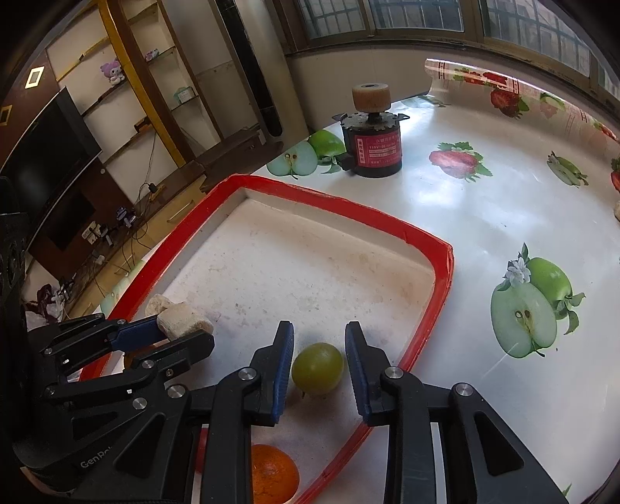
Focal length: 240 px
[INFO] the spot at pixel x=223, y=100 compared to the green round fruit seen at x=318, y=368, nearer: green round fruit seen at x=318, y=368
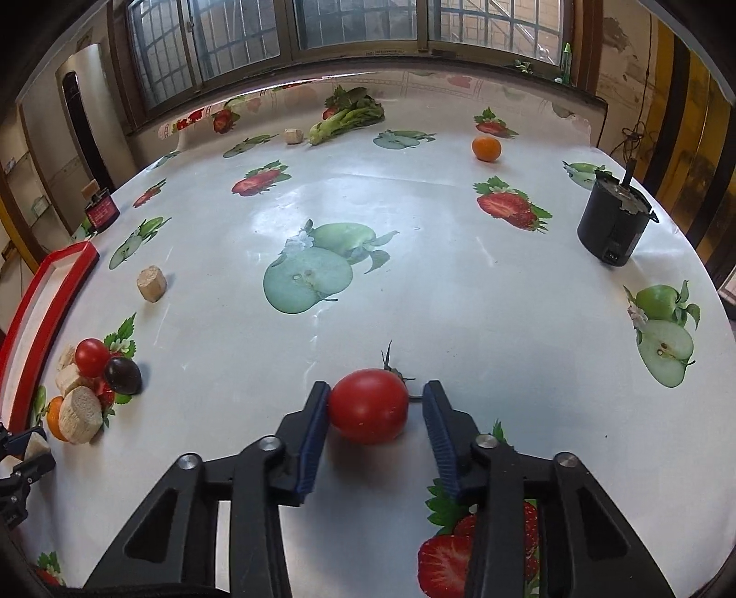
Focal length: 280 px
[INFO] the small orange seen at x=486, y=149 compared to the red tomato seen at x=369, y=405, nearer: red tomato
